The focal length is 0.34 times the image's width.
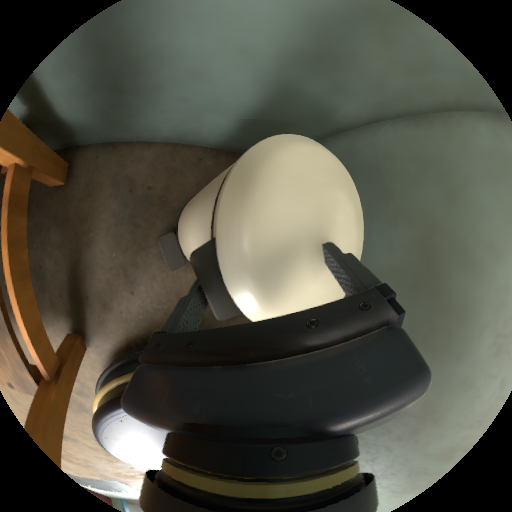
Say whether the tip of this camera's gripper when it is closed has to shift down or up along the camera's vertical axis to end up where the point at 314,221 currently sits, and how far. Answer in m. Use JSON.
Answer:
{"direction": "up", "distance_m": 0.045}

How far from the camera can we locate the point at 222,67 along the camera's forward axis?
14.7cm

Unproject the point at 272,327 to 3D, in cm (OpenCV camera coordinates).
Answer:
(0.6, 2.7, 6.1)

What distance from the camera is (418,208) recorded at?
20.4 cm

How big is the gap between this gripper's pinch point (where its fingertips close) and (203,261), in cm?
5.3

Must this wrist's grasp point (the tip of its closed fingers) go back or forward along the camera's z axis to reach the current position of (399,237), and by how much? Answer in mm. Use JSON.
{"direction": "forward", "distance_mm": 88}

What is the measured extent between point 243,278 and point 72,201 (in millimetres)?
516

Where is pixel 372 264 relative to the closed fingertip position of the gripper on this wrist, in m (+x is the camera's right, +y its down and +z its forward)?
(0.228, 0.004, 0.141)

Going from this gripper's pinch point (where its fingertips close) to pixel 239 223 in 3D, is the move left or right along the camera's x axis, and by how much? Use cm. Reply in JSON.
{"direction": "left", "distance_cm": 1.9}

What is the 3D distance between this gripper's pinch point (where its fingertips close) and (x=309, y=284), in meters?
0.049

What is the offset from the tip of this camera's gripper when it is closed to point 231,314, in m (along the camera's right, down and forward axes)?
(-0.030, 0.041, 0.000)

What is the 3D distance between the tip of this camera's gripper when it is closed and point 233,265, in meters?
0.030

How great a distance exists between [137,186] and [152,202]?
64mm

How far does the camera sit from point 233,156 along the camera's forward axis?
0.488 meters

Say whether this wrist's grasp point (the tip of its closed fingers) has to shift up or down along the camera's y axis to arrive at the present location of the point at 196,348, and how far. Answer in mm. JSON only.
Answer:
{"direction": "down", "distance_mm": 24}

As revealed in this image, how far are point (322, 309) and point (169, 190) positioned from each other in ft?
1.567

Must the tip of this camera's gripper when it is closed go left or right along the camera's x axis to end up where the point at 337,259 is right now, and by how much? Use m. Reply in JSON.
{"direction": "right", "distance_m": 0.050}

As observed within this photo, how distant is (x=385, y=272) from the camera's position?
27.2 cm

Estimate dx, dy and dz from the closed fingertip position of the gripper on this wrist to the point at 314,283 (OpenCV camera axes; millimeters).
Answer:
(52, 14, 11)

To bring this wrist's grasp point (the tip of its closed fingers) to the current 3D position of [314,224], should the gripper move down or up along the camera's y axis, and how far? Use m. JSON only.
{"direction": "up", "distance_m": 0.042}
